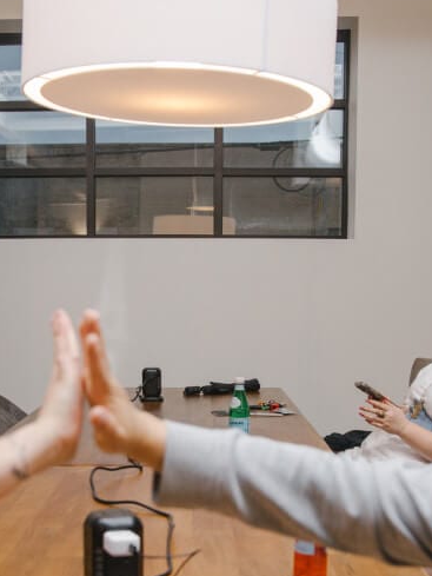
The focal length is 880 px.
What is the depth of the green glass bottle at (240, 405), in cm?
326.6
